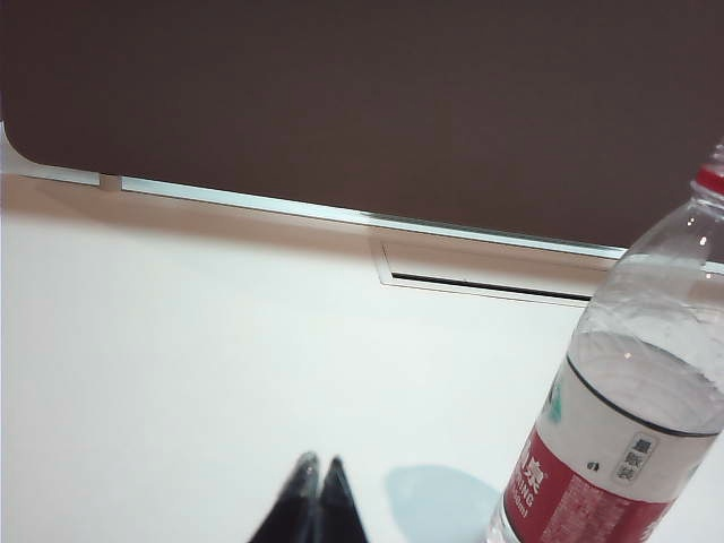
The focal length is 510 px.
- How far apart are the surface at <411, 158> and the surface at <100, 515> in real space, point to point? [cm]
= 49.3
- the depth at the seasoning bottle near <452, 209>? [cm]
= Not in the image.
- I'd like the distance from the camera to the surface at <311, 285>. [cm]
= 51.3
